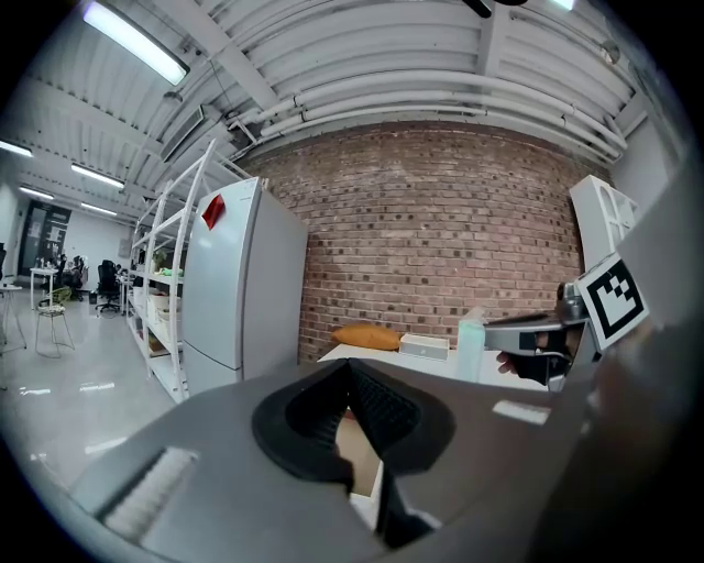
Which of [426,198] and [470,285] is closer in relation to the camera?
[470,285]

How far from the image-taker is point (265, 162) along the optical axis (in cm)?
150.9

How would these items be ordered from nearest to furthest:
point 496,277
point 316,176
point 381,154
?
1. point 496,277
2. point 381,154
3. point 316,176

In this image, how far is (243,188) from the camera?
0.633 m

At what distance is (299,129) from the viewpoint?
4.525 ft

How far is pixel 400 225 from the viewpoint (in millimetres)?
1036

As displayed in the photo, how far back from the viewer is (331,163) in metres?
1.250

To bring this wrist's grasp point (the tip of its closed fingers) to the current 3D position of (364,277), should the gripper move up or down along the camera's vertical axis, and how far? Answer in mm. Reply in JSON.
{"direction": "up", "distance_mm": 46}

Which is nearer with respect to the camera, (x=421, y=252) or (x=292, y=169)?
(x=421, y=252)

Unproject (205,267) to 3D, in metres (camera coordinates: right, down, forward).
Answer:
(-0.692, -0.042, 0.649)

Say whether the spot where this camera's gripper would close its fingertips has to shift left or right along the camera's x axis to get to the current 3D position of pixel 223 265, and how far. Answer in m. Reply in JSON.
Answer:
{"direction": "left", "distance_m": 0.545}

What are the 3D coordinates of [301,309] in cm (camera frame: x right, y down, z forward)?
(-34.5, 24.1, 117.0)

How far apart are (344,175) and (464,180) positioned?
2.952 feet

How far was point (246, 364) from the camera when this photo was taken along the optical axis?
2.061ft

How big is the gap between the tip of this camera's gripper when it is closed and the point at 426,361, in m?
0.771

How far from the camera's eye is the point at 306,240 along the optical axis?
1.124m

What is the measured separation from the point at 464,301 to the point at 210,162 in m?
1.938

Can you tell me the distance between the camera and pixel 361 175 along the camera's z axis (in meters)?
1.158

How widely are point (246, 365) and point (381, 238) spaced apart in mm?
1038

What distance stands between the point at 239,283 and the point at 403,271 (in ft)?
2.892

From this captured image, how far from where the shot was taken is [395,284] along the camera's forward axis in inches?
39.72

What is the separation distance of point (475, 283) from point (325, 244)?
1032mm

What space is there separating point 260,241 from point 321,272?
1.709 ft

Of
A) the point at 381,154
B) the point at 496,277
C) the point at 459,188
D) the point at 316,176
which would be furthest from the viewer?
the point at 316,176

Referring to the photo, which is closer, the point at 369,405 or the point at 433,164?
the point at 369,405

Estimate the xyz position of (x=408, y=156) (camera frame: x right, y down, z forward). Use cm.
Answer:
(45.6, -92.1, 106.8)

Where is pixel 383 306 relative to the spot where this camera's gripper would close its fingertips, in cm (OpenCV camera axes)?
(20.6, 13.3, 90.5)
